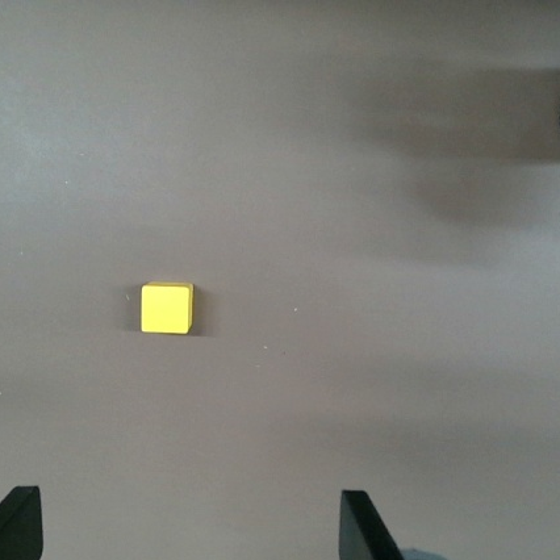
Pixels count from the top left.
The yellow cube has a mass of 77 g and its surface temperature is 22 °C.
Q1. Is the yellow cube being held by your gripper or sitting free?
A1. Sitting free

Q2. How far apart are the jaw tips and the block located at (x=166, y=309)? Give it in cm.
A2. 38 cm.

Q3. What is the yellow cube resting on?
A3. The yellow cube is resting on a plain grey surface.

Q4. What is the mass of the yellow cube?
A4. 77 g

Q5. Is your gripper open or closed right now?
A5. It is open.

